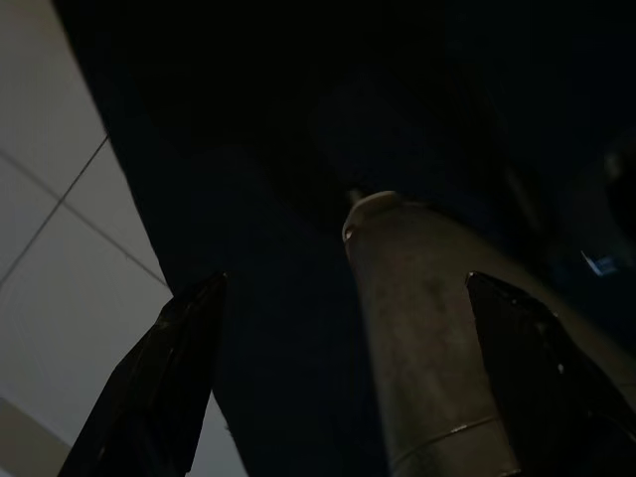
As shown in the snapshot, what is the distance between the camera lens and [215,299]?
0.329 ft

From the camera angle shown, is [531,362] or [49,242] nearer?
[531,362]

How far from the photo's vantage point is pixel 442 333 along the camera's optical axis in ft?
0.402

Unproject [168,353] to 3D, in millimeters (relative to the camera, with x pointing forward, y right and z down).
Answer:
(75, -29, 21)

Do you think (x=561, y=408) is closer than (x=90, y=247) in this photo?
Yes

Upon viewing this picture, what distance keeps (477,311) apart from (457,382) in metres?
0.021

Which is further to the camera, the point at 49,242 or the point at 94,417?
the point at 49,242

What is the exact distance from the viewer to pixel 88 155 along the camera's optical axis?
61.7cm

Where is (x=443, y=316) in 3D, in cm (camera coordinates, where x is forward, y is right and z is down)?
(12.7, 4.0, 2.4)

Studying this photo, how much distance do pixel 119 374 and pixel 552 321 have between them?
0.279 ft

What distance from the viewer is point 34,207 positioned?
63.8 centimetres

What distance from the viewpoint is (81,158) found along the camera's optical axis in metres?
0.613

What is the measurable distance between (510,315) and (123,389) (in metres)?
0.080

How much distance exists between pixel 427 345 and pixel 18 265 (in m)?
0.787

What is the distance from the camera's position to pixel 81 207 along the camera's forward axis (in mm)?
636

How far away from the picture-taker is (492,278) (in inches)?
4.01

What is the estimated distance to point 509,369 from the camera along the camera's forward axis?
3.49 inches

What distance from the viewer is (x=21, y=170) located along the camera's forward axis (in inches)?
24.56

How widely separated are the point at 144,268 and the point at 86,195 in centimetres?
14.8

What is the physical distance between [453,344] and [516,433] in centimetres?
3.4

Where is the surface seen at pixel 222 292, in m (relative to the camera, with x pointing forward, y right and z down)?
(0.107, -0.026, 0.014)
